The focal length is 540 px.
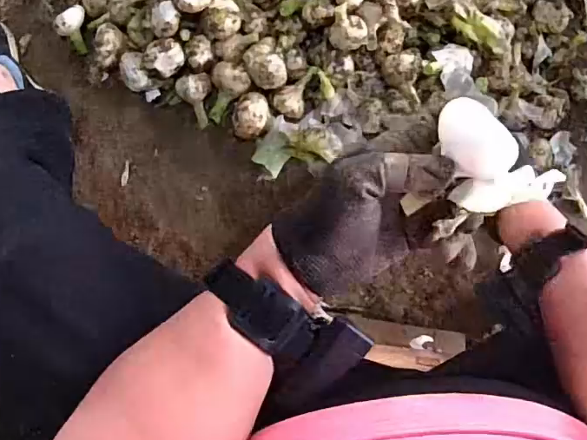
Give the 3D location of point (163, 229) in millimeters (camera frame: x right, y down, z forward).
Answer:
(-167, 12, 669)

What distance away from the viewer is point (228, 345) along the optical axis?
29.9cm

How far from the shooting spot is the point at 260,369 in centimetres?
31.2

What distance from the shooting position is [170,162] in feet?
2.182

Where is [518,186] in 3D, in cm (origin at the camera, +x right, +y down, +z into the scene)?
(12.7, -1.9, 28.4)

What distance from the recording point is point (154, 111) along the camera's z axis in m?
0.660

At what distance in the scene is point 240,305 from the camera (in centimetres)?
31.9

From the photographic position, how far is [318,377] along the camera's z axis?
33.0 centimetres

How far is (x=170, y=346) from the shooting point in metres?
0.303

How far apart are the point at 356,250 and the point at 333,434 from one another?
4.19 inches

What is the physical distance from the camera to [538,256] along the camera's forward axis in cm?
36.9

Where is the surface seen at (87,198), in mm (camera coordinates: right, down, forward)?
(-272, -26, 663)

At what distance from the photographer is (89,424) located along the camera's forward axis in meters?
0.283
